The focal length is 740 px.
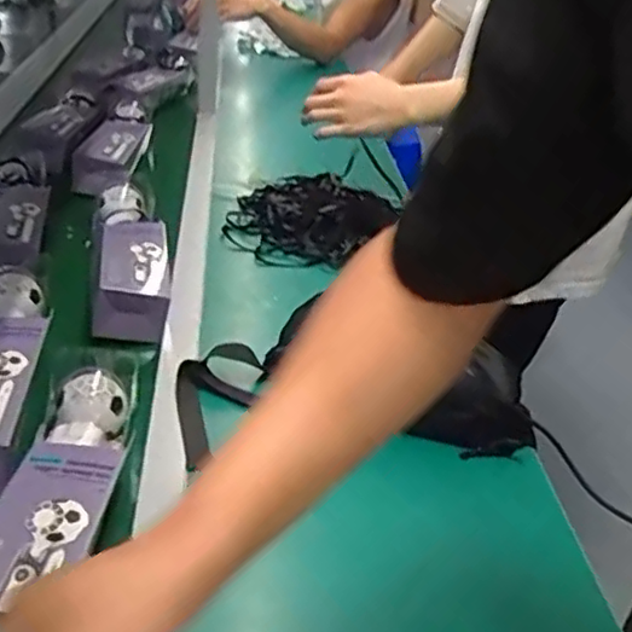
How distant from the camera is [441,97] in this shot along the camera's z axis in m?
0.972

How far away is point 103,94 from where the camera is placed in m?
1.417

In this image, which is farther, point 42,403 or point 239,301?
point 239,301

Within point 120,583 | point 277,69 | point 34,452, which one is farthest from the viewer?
point 277,69

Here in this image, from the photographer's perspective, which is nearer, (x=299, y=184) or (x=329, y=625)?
(x=329, y=625)

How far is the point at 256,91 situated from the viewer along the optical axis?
1.988 m

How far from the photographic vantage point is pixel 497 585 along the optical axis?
0.644m

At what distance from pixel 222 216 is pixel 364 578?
62.5 centimetres

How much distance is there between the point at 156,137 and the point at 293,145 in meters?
0.629

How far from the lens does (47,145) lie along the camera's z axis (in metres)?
1.169

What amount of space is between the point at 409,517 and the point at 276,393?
0.325 meters

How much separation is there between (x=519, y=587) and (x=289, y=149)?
1.496 meters

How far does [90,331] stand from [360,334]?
18.02 inches

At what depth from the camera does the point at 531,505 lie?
704mm

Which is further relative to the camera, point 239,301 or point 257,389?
point 239,301

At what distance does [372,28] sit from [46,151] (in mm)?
1186

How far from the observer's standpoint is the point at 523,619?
618mm

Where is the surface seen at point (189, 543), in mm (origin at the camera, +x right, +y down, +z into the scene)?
(-61, 109, 352)

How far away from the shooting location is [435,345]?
1.398 feet

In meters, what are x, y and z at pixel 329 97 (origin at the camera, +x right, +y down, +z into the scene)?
(0.017, -0.282, 0.962)

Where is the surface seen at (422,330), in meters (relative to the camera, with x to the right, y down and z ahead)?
(0.060, 0.008, 0.424)

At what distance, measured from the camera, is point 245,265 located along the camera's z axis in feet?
3.349

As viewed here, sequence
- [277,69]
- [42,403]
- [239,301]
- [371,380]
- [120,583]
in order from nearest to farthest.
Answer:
[120,583]
[371,380]
[42,403]
[239,301]
[277,69]
